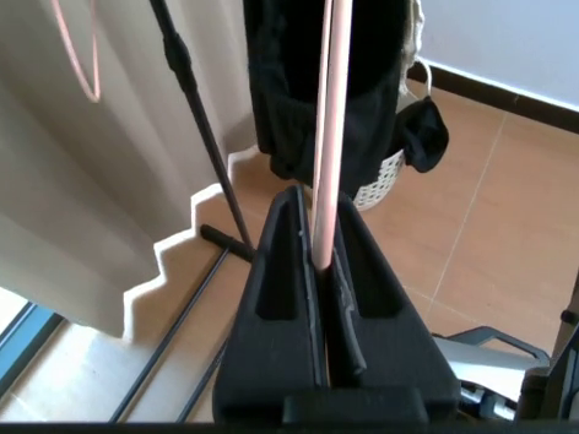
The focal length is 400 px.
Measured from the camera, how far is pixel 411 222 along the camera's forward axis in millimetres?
1298

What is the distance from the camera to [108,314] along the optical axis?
1.101 m

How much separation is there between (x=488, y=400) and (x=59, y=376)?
1135mm

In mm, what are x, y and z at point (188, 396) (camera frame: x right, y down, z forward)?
(-279, 497, 1086)

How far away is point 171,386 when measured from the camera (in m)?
1.102

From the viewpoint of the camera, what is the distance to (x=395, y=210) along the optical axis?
4.345ft

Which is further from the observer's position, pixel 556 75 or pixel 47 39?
pixel 556 75

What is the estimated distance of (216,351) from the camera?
1138 millimetres

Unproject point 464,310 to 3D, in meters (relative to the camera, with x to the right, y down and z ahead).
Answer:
(0.503, 0.270, 1.149)

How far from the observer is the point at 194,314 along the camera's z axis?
1199 mm

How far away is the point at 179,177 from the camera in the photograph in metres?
1.087

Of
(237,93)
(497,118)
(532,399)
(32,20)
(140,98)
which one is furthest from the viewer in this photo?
(497,118)

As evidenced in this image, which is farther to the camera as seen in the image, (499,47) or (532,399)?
(499,47)

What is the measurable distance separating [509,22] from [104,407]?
1639 millimetres

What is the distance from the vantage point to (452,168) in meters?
1.383

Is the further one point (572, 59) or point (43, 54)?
point (572, 59)

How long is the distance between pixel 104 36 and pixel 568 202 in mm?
1381

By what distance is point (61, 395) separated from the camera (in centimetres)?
110.7

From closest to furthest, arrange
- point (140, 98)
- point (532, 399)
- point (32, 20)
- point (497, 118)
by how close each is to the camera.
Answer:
point (532, 399)
point (32, 20)
point (140, 98)
point (497, 118)

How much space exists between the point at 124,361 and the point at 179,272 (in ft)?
0.987

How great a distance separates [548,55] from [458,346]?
3.140 ft

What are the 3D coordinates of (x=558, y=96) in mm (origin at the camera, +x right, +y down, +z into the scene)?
(889, -399, 1318)

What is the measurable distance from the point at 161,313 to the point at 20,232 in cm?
52.9
